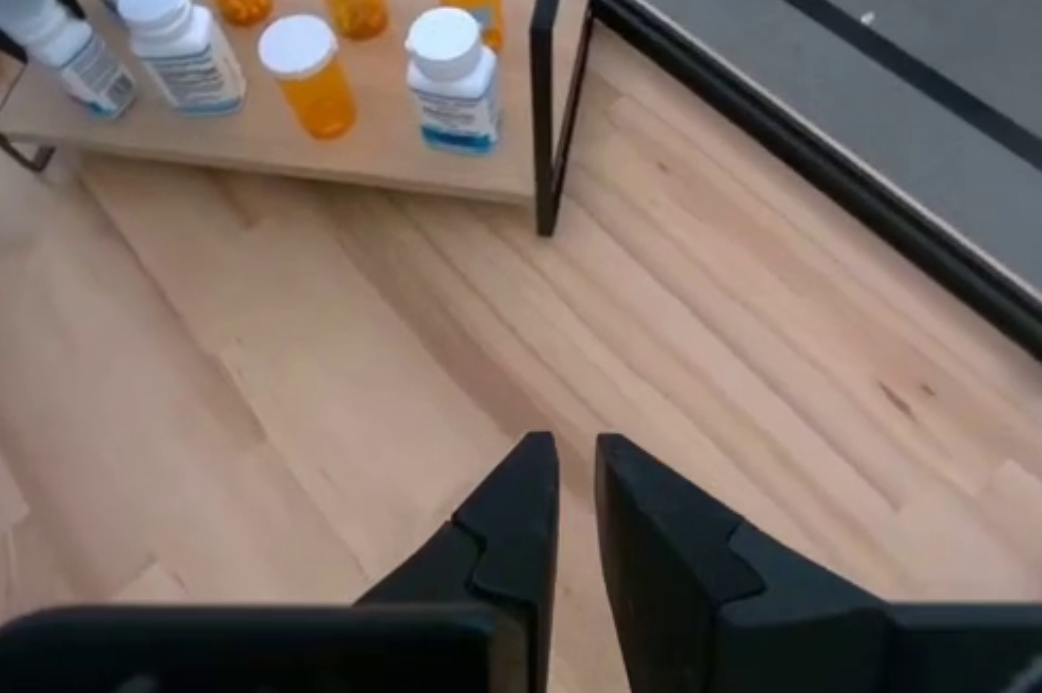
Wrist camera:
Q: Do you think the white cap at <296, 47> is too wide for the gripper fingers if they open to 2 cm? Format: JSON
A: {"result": true}
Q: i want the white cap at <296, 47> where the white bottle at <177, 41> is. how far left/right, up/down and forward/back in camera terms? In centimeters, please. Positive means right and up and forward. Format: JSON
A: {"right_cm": -7.8, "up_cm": 1.0, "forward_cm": 1.4}
